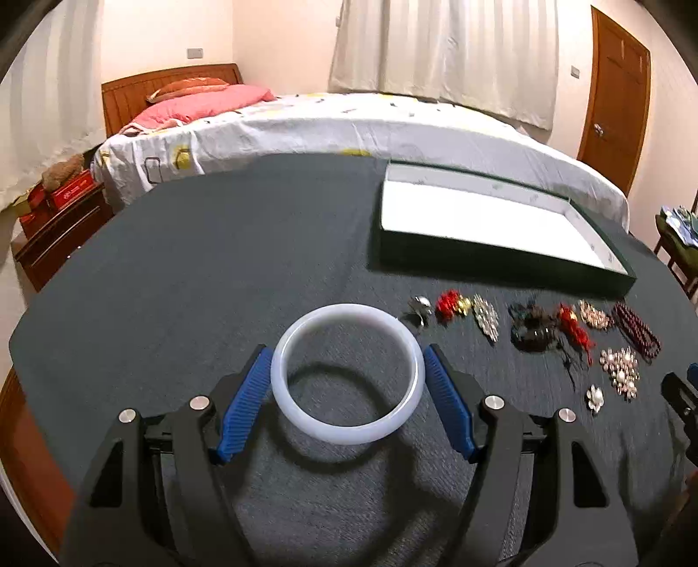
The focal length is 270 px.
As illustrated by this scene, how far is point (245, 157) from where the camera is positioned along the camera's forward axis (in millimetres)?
641

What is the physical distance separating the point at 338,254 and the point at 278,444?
0.169 metres

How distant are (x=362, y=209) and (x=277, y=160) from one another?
335mm

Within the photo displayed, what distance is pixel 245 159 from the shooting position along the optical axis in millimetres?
644

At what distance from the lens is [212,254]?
0.244 meters

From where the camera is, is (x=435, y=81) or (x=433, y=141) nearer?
(x=433, y=141)

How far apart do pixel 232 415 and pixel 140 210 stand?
45.1cm

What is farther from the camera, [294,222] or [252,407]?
[294,222]

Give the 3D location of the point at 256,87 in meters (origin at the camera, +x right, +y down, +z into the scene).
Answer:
(-0.560, -1.184, 1.252)

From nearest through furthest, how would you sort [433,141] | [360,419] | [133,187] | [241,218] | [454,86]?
[360,419] → [241,218] → [433,141] → [133,187] → [454,86]

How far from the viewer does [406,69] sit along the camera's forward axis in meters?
1.388

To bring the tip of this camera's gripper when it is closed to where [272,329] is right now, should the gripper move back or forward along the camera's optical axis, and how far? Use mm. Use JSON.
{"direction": "forward", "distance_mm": 49}

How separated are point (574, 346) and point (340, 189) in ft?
1.092

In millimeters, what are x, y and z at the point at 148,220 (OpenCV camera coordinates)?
(-299, -92, 312)

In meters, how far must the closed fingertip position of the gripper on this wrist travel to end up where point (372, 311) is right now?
0.024

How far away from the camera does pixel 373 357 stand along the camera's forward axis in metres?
0.165

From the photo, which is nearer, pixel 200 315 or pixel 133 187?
pixel 200 315

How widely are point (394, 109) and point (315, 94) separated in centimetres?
116.6

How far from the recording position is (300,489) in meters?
0.103

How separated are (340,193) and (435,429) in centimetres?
30.1

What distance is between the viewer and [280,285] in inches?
8.40

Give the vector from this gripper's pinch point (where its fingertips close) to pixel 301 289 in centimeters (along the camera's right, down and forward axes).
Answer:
(-3.7, -2.9, 7.9)

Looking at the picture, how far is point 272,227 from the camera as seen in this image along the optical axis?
279mm

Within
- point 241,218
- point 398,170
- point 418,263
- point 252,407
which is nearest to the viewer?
point 252,407

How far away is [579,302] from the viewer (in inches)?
7.79

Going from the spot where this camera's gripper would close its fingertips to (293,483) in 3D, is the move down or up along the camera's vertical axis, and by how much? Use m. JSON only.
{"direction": "down", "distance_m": 0.066}

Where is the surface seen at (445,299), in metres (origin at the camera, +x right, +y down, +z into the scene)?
(0.070, 0.013, 0.187)
